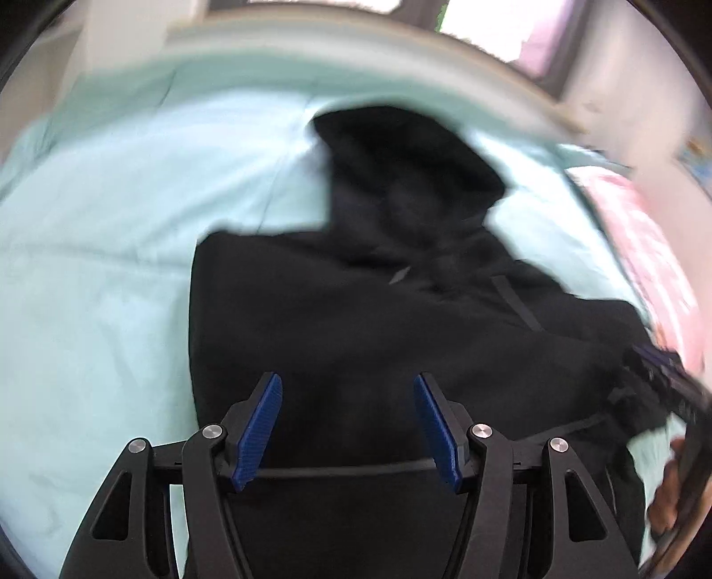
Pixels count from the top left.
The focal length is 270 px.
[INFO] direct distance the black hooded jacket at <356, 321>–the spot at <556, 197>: 72.3 cm
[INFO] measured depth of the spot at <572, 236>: 46.9 cm
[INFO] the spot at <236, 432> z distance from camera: 7.2 cm
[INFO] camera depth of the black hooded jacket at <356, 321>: 20.3 cm
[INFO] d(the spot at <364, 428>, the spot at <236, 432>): 11.0 cm
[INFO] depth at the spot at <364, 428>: 16.4 cm
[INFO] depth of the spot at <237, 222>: 25.5 cm
